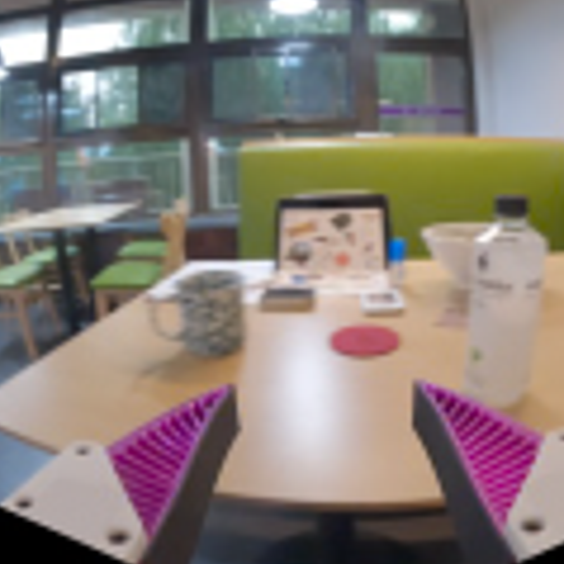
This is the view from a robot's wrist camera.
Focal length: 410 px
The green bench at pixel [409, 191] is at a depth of 146.8 centimeters.
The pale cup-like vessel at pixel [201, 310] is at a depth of 48.9 centimeters.
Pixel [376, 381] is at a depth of 42.4 centimeters.
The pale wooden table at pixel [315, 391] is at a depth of 41.7 centimeters.
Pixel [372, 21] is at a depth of 262.6 centimeters.
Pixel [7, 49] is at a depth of 265.5 centimeters.
